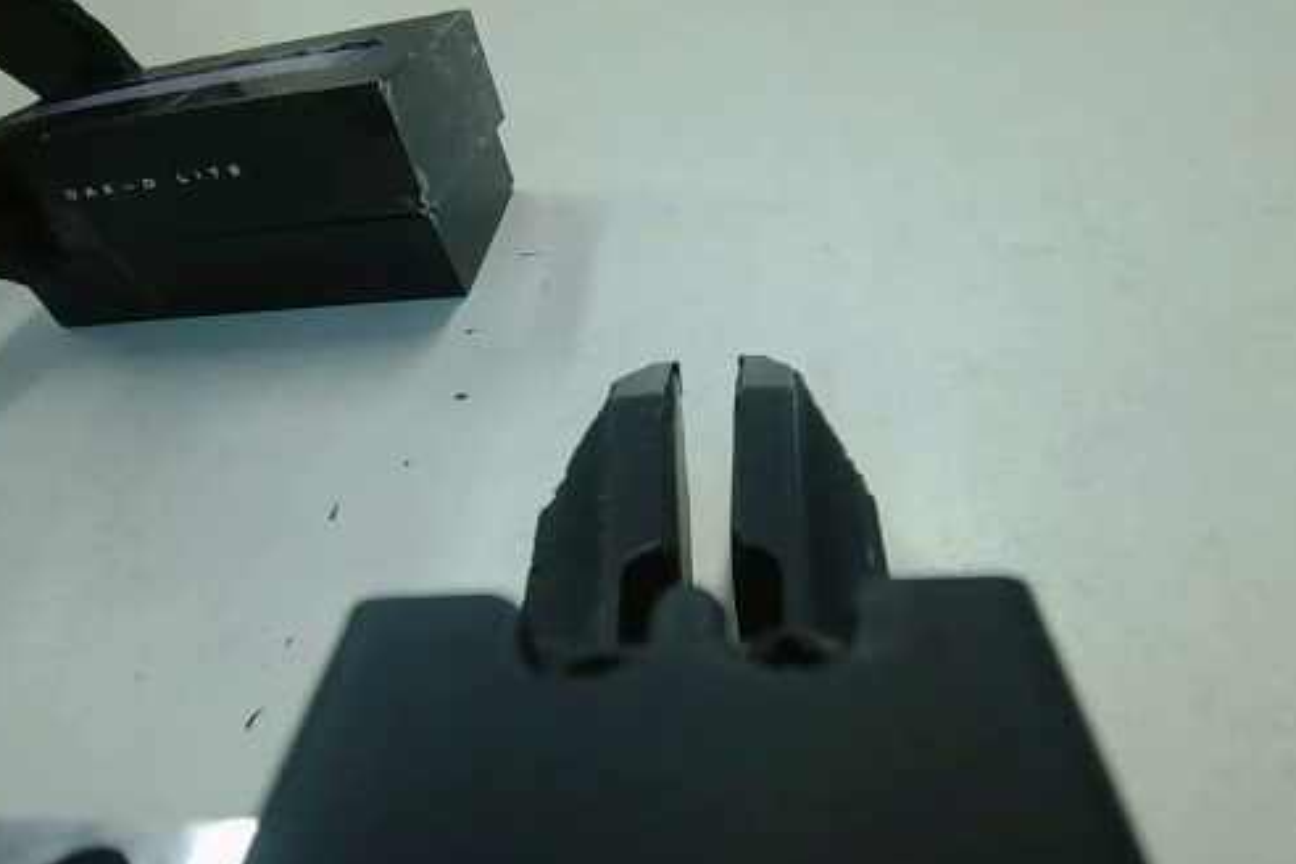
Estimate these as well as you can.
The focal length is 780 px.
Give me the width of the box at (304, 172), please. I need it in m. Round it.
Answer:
0.07m
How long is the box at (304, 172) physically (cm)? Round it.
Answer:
12cm
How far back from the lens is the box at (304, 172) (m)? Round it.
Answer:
0.19m
